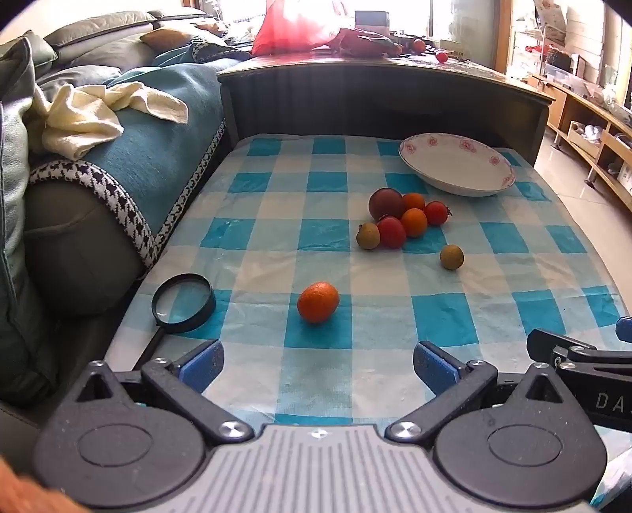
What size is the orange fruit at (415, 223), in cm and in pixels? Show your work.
Actual size ~ 3.1 cm
Endpoints: (409, 209), (420, 235)
Apparent size = sqrt((420 - 409)**2 + (235 - 209)**2) = 28 px
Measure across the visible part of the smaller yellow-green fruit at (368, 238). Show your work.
Actual size ~ 2.8 cm
Endpoints: (368, 222), (368, 249)
Apparent size = 249 - 222 = 27 px
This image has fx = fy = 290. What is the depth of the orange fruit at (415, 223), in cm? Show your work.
Depth = focal length * actual size / apparent size = 290 * 3.1 / 28 = 32.1 cm
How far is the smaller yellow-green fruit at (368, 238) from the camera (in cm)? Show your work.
Depth = focal length * actual size / apparent size = 290 * 2.8 / 27 = 30.1 cm
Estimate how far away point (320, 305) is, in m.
0.23
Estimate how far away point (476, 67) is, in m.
0.53
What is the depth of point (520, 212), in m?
0.34
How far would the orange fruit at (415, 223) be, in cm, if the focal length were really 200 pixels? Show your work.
Depth = focal length * actual size / apparent size = 200 * 3.1 / 28 = 22.1 cm
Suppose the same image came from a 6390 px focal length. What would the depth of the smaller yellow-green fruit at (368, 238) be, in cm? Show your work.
Depth = focal length * actual size / apparent size = 6390 * 2.8 / 27 = 662.7 cm
